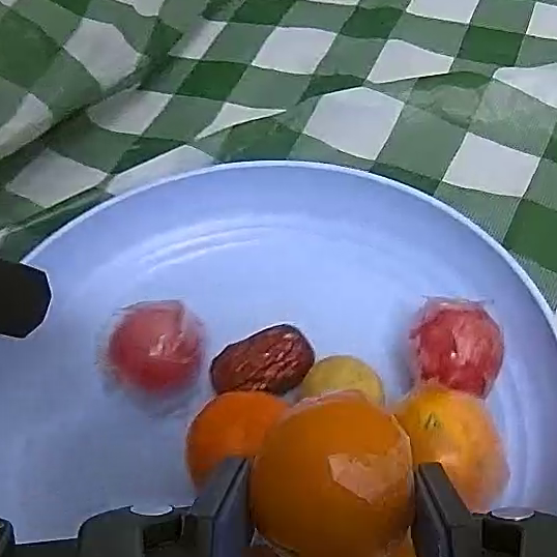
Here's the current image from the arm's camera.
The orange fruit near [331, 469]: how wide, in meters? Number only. 0.032
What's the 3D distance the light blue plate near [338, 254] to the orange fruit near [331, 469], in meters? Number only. 0.153
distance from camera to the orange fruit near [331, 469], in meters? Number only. 0.129
